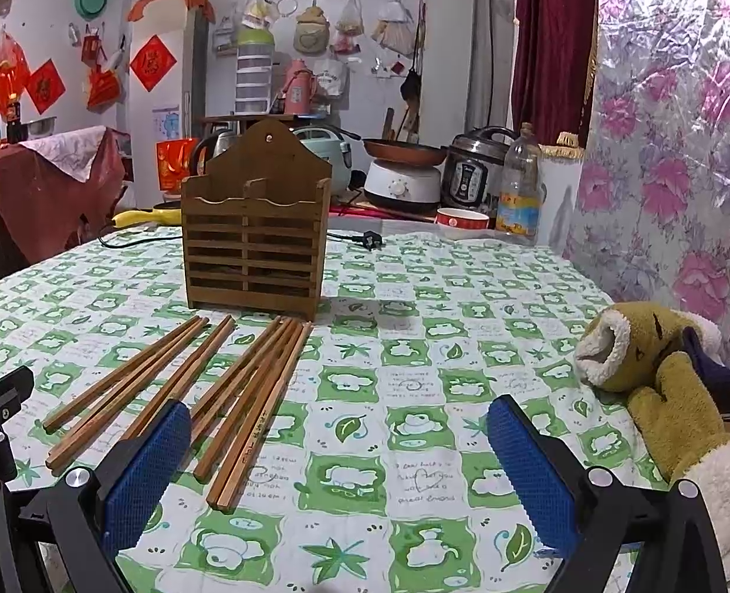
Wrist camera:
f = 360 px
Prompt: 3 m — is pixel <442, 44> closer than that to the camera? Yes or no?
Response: yes

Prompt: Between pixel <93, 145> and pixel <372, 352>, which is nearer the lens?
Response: It's pixel <372, 352>.

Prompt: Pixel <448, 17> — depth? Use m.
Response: I'd estimate 1.78 m.

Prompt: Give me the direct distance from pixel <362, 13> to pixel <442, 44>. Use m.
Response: Best guess: 0.61 m.

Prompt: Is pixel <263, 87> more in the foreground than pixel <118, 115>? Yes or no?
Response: yes

